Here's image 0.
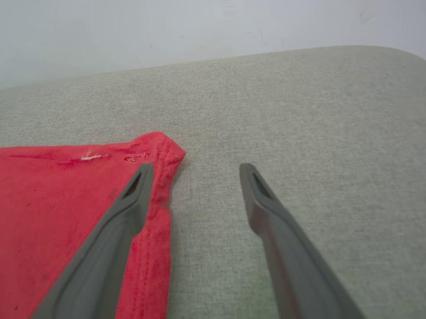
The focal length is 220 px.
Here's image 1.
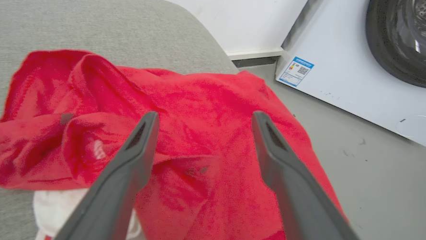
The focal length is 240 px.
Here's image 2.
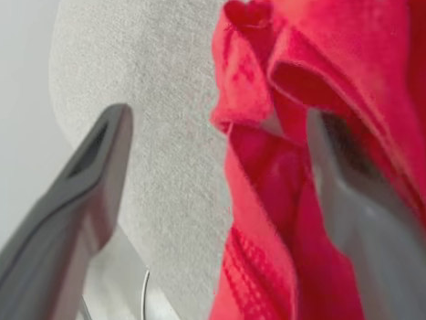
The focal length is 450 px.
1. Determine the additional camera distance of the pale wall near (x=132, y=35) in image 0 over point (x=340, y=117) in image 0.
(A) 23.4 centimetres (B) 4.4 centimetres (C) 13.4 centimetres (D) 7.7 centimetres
A
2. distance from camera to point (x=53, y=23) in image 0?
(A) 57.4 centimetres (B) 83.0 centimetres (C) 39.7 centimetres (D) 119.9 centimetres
C
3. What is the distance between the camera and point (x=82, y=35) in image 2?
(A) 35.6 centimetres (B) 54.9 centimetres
A
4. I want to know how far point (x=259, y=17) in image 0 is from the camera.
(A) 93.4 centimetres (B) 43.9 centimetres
B
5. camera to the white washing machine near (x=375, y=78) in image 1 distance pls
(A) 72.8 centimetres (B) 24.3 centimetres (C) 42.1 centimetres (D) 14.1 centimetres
A
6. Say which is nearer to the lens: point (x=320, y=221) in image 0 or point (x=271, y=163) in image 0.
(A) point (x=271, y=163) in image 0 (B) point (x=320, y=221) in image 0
B
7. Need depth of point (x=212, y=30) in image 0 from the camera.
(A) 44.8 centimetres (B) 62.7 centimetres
A
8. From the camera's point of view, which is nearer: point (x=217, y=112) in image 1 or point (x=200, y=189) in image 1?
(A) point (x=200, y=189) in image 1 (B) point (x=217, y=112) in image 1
A
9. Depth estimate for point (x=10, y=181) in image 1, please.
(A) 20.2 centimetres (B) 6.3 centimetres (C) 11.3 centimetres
C
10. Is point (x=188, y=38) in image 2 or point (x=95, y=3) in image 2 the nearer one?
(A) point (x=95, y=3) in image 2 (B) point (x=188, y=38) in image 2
B
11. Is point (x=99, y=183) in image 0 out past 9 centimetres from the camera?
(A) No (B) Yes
B
